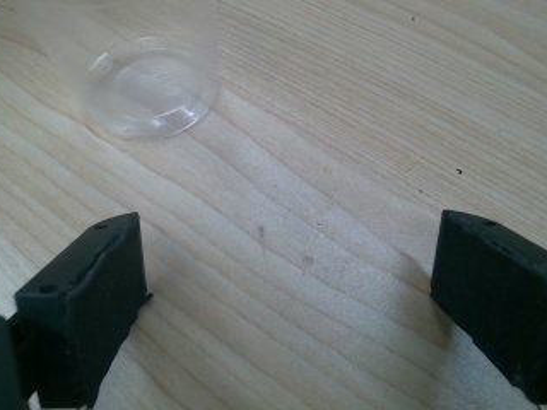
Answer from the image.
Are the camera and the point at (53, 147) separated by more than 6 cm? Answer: Yes.
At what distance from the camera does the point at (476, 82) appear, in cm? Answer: 14.3 cm.
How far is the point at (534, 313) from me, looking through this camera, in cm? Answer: 6.3 cm.
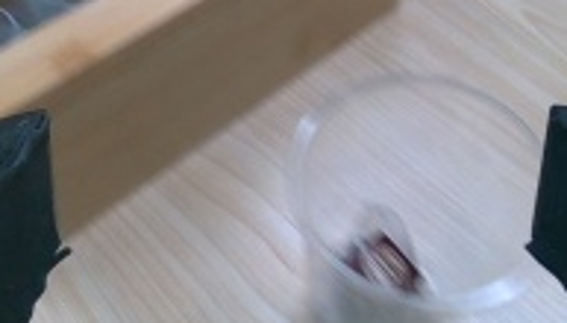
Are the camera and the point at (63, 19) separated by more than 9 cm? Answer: Yes.
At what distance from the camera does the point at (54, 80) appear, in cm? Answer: 19.1 cm.
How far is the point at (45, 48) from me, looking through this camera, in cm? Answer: 19.7 cm.
